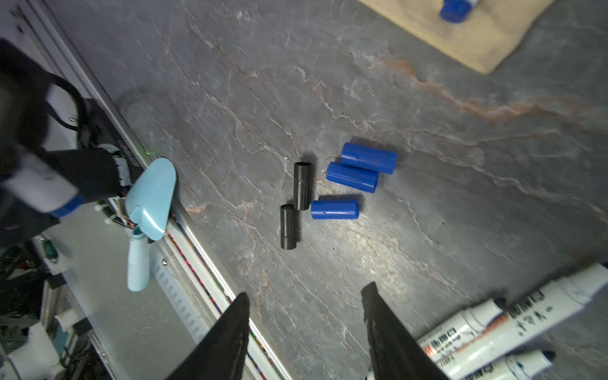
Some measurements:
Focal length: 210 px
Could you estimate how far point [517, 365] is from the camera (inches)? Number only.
4.9
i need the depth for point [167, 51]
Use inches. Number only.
8.4
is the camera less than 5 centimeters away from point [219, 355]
No.
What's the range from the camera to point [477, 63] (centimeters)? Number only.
10.9
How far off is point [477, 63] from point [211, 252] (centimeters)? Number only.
27.7
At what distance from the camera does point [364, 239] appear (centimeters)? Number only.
16.1
